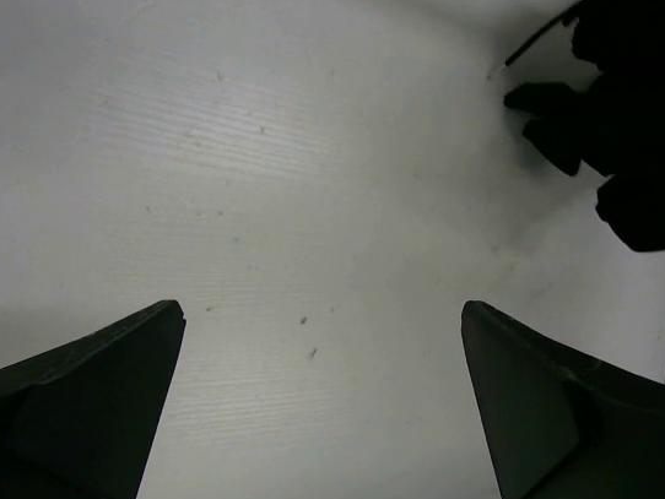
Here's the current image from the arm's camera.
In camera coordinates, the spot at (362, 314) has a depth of 37.5 centimeters.
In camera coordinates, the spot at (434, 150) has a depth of 39.2 centimeters.
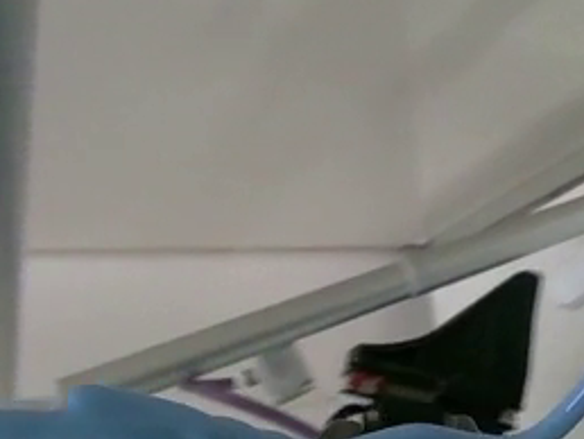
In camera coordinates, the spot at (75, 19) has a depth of 51.4 centimeters.
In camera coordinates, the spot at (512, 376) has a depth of 48.5 centimeters.
